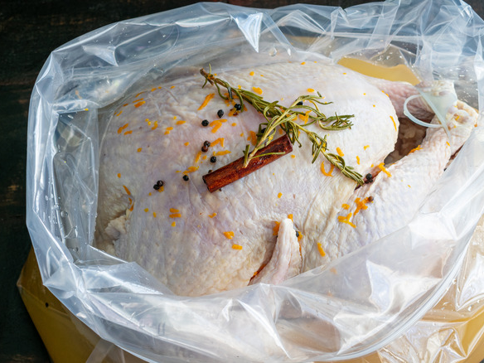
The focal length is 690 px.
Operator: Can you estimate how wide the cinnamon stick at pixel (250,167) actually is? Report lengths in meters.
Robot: 0.015 meters
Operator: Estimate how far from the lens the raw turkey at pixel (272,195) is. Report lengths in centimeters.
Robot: 61.4 centimeters
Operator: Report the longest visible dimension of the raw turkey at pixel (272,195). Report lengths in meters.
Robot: 0.338 meters
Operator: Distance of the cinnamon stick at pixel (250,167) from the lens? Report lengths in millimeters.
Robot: 602 millimeters
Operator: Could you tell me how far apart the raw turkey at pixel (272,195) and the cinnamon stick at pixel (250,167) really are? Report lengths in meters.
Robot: 0.033 meters
